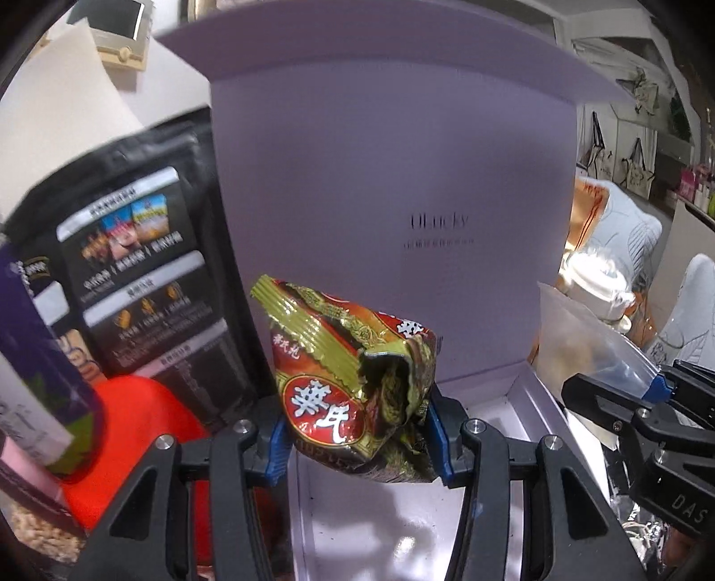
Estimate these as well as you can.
By my estimate, the lilac box at pixel (527, 402) is 8.4 in from the camera.
The depth of the spot at pixel (199, 494) is 3.2 in.
The depth of the spot at pixel (478, 343) is 7.6 in.
By my estimate, the spot at pixel (504, 114) is 4.2 in from the camera.
